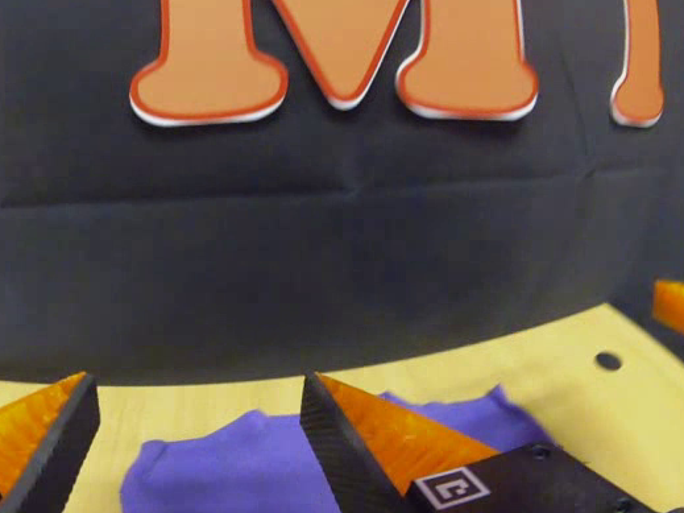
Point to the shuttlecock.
No shuttlecock in this image
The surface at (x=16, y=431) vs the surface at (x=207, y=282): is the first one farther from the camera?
No
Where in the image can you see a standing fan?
Standing fan not visible
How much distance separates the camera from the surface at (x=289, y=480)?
Approx. 397 mm
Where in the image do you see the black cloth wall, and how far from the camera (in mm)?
(x=195, y=235), 370 mm
